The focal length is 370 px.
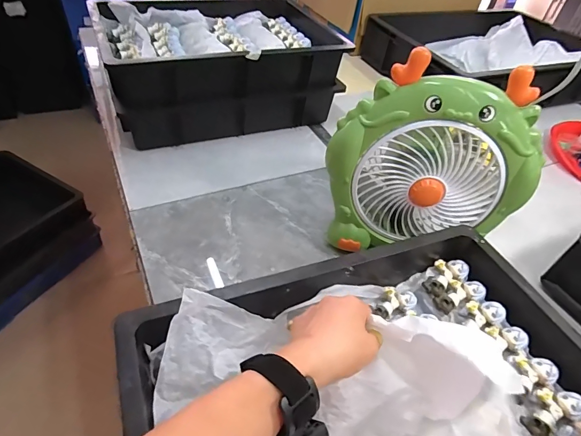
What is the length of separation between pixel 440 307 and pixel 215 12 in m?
0.726

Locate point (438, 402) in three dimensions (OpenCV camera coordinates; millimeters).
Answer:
(141, 176, 359)

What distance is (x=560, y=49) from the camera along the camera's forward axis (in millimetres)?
1053

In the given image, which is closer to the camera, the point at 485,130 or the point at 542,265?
the point at 485,130

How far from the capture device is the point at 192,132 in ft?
2.165

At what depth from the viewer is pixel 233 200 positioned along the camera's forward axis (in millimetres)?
600

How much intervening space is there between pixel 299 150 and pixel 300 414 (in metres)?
0.525

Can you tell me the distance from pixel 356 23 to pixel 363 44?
61 millimetres

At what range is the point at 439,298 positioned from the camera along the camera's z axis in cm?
47.6

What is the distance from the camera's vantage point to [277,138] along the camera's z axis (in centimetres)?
73.1

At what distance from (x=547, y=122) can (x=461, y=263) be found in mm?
590

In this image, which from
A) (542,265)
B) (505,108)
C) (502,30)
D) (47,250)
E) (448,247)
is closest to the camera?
(505,108)

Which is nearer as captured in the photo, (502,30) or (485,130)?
(485,130)

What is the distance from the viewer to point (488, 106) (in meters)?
0.406

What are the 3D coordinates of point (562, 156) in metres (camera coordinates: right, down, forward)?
(0.577, -0.130, 0.796)

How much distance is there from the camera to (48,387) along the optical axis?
154.9 cm

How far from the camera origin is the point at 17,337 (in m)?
1.495

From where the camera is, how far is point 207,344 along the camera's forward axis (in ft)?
1.150

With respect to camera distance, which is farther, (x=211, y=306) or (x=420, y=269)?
(x=420, y=269)

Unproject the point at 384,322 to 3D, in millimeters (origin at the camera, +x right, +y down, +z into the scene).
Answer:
(89, 101, 358)

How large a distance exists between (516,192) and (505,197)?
1.3 cm

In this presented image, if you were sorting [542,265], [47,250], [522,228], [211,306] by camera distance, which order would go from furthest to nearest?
[47,250], [522,228], [542,265], [211,306]

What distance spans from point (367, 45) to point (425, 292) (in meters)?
0.815
